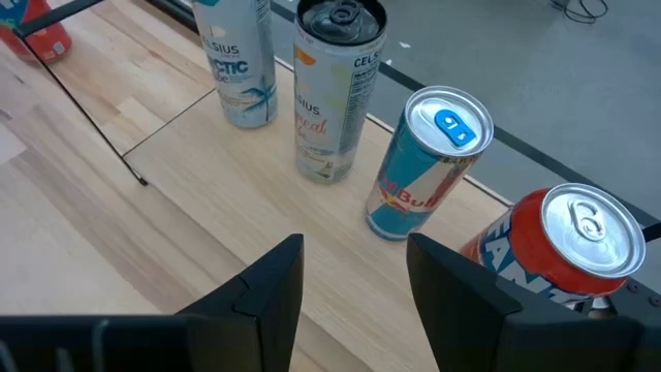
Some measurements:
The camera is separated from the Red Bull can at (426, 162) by 191 millimeters.
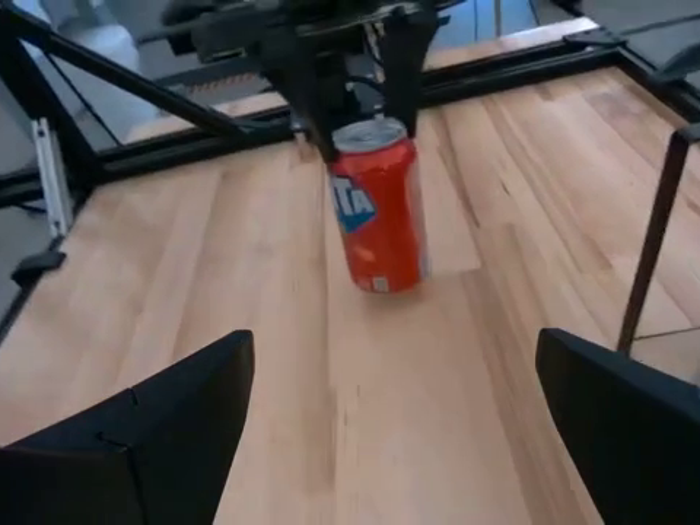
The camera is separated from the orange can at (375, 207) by 327 millimeters.
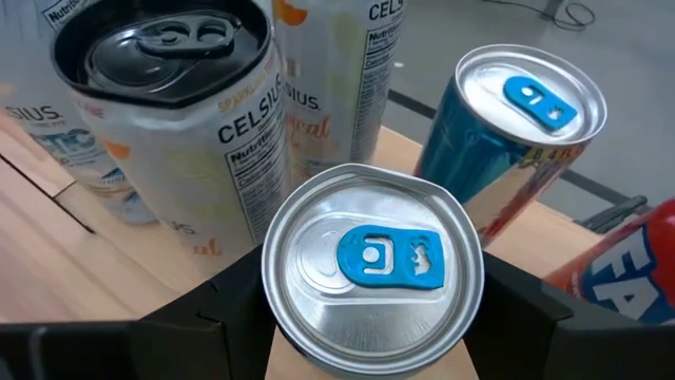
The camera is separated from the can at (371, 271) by 81 millimeters.
